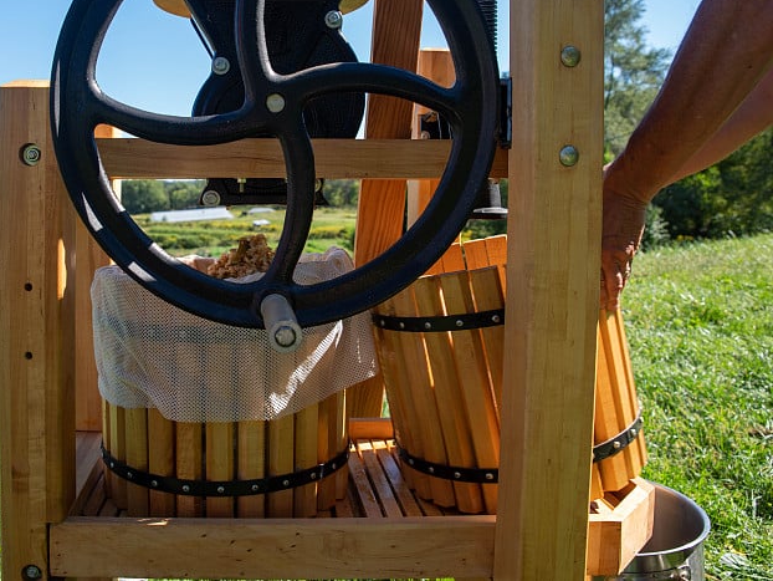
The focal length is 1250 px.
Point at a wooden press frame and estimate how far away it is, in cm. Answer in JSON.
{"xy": [329, 544], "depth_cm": 159.2}
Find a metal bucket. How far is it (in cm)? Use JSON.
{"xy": [671, 541], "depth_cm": 197.7}
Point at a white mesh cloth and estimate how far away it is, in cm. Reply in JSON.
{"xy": [220, 355], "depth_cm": 160.3}
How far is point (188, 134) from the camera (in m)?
1.484
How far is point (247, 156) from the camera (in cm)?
156.7
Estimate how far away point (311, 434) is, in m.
1.670
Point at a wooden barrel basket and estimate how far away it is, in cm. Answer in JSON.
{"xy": [470, 383], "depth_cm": 165.8}
